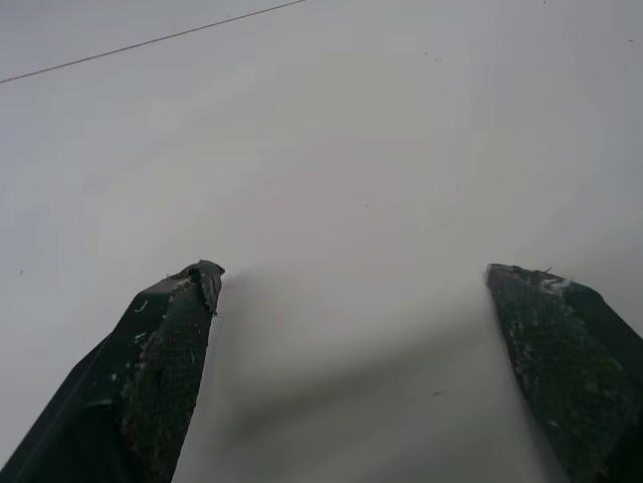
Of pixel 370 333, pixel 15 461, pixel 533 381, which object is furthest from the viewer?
pixel 370 333

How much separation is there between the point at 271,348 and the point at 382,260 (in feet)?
0.13

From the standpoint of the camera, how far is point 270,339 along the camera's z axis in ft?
0.34

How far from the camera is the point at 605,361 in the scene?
2.38 inches

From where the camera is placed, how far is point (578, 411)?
0.214 feet

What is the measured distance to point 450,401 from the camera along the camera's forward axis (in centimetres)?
9.0

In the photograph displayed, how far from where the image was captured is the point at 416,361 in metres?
0.10

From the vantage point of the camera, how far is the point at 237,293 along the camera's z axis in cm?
11.2

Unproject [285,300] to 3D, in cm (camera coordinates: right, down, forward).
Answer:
(-0.9, 1.6, 10.9)

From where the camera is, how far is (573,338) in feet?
0.22

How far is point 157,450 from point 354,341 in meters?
0.05

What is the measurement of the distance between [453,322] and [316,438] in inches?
1.70

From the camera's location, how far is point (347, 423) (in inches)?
3.51

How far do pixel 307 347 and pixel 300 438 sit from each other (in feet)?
0.07

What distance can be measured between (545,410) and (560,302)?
0.02 meters

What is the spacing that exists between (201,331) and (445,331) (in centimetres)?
5.9

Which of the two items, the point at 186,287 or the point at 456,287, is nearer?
the point at 186,287

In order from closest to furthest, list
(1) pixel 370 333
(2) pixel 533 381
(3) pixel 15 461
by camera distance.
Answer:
(3) pixel 15 461, (2) pixel 533 381, (1) pixel 370 333

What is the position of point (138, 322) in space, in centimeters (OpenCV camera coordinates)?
(-3.1, 1.4, 6.8)

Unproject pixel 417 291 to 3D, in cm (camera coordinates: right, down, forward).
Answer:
(2.6, 1.3, 10.6)

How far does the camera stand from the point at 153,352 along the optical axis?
6.5cm

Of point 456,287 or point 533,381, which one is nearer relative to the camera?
point 533,381
